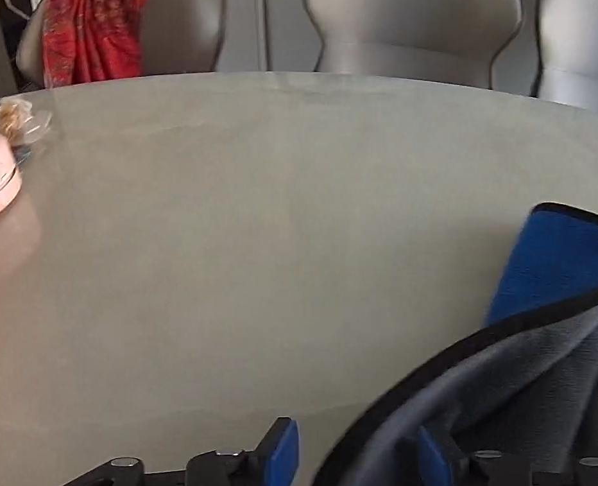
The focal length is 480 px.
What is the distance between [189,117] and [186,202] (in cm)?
15.5

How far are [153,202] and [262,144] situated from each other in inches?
4.44

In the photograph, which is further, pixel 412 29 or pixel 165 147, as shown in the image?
pixel 412 29

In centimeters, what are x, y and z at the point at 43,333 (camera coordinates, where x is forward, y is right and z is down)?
(27.2, -16.3, 5.1)

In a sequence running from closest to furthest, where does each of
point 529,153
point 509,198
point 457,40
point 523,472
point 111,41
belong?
point 523,472 → point 509,198 → point 529,153 → point 111,41 → point 457,40

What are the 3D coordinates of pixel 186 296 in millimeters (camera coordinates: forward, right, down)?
(287, -69, 31)

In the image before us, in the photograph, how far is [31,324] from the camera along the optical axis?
278mm

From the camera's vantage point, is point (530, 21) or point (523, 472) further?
point (530, 21)

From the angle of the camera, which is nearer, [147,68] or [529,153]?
[529,153]

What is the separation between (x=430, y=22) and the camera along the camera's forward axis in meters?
0.921

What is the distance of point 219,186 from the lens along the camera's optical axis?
0.376 m

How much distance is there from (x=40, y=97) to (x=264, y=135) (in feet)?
1.285

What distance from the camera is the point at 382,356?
0.247 m

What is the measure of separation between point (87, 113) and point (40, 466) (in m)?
0.429

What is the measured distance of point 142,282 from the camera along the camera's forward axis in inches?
11.79

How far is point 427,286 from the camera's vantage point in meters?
0.284

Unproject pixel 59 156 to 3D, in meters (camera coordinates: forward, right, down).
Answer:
(0.447, -0.245, -0.096)

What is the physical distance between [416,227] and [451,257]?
0.116 ft

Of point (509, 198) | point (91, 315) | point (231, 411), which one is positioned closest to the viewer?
point (231, 411)

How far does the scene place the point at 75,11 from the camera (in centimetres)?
78.5

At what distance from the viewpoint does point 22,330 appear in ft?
0.901

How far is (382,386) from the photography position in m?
0.233

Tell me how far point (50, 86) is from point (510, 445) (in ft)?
3.083
